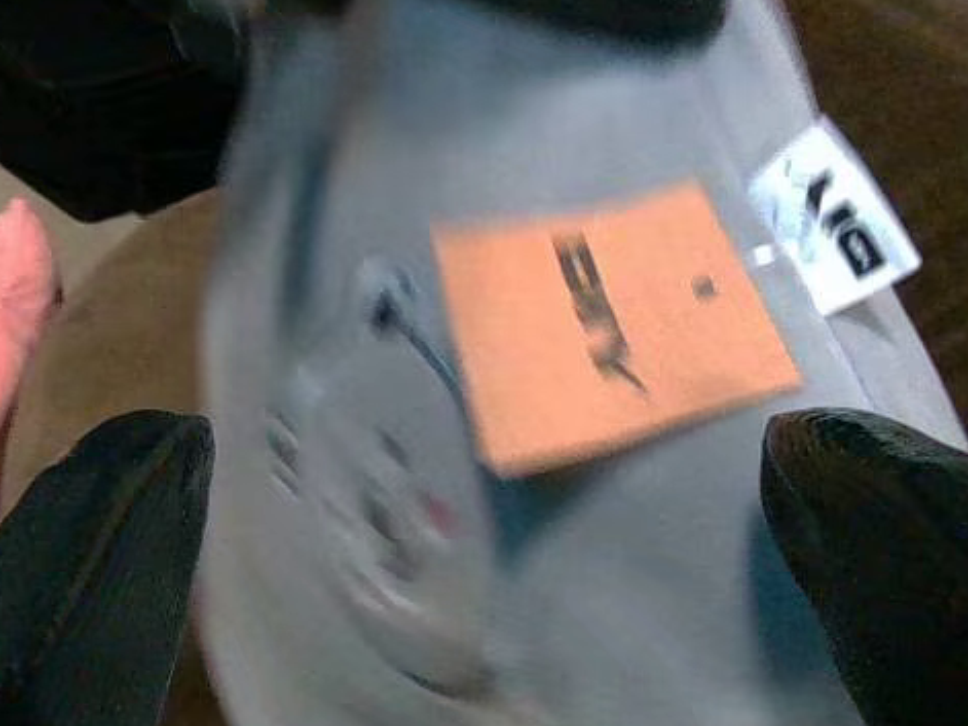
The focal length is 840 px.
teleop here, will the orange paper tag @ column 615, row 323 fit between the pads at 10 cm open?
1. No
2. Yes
2.
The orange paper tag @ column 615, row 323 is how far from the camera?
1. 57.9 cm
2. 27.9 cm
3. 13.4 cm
3.
